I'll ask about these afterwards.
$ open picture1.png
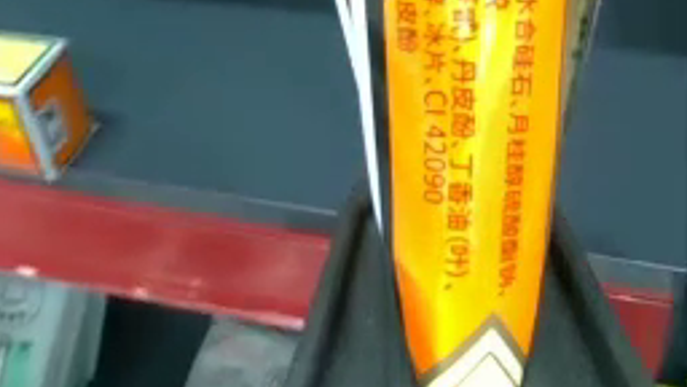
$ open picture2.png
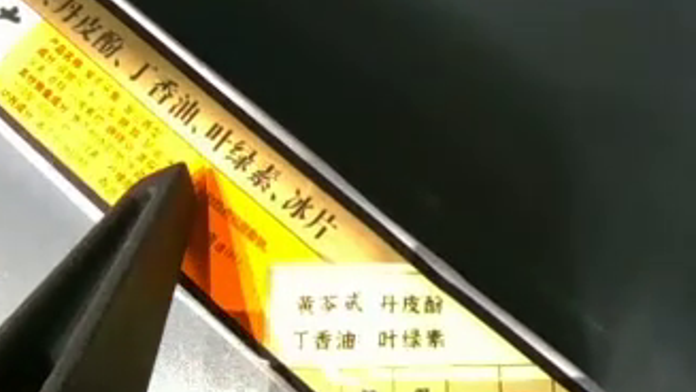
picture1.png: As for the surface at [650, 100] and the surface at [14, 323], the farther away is the surface at [14, 323].
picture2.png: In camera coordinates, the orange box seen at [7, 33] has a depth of 148 millimetres.
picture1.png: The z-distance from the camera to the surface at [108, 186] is 357 millimetres.
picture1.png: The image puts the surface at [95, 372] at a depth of 793 millimetres.
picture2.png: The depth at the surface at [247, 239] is 129 millimetres.
